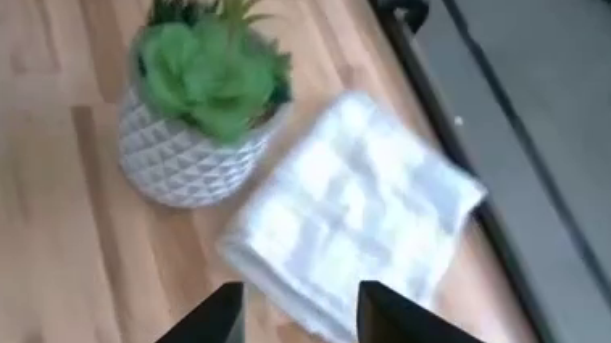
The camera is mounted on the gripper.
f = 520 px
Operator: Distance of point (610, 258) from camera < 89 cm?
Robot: no
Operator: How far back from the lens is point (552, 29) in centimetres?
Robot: 260
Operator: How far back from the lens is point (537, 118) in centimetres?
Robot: 222
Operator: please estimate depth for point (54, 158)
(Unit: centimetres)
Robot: 45
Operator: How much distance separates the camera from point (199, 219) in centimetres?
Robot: 48
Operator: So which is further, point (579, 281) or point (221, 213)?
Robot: point (579, 281)
